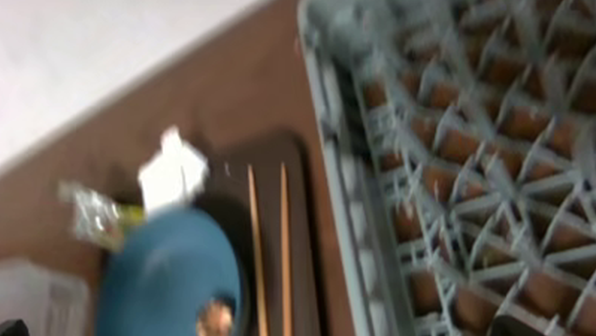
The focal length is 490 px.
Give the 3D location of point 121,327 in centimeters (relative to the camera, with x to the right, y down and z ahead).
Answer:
(-19.8, 17.9, 52.6)

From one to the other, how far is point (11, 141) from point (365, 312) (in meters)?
0.708

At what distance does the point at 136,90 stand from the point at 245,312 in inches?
15.91

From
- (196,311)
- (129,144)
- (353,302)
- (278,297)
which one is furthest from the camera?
(129,144)

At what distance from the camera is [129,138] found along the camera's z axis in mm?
676

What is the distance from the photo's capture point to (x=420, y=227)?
41.8 centimetres

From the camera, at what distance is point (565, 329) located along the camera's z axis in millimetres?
342

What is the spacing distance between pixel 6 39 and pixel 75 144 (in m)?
0.195

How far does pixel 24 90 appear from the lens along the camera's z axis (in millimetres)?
684

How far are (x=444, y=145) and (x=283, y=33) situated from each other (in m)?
0.257

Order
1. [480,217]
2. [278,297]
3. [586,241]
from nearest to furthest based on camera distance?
1. [586,241]
2. [480,217]
3. [278,297]

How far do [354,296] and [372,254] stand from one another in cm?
4.8

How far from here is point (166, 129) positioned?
64.1cm

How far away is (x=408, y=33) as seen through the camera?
1.580 ft

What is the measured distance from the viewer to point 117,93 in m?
0.726

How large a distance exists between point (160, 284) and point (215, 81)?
10.36 inches

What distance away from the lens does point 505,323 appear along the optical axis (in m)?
0.091

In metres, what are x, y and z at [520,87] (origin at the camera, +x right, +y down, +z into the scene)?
(0.181, -0.066, 0.410)

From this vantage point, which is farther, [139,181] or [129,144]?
[129,144]

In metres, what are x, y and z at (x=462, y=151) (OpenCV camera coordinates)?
(0.138, -0.014, 0.422)

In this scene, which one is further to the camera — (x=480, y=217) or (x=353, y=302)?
(x=480, y=217)

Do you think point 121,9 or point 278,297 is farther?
point 121,9

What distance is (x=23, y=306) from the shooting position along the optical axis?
0.518 meters
